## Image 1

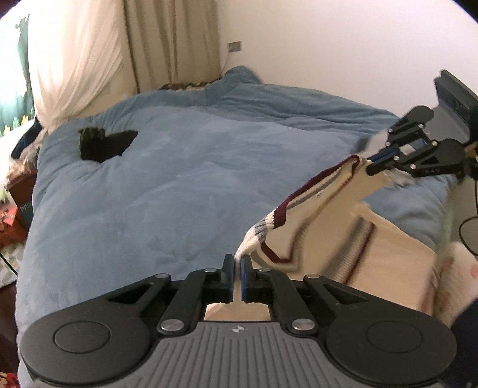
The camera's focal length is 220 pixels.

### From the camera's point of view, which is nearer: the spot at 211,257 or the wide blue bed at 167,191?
The spot at 211,257.

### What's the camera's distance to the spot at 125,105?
116.2 centimetres.

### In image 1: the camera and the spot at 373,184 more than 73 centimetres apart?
No.

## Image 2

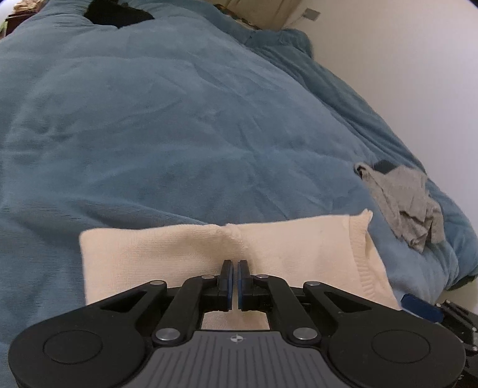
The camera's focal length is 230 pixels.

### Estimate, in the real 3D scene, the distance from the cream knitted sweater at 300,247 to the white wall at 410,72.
114.8 centimetres.

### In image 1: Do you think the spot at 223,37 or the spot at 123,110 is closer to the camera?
The spot at 123,110.

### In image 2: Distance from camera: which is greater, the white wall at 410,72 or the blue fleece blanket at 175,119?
The white wall.

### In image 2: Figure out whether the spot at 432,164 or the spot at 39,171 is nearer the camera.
The spot at 39,171.

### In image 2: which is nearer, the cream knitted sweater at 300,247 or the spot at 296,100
The cream knitted sweater at 300,247.

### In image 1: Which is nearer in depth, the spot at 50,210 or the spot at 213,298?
The spot at 213,298.

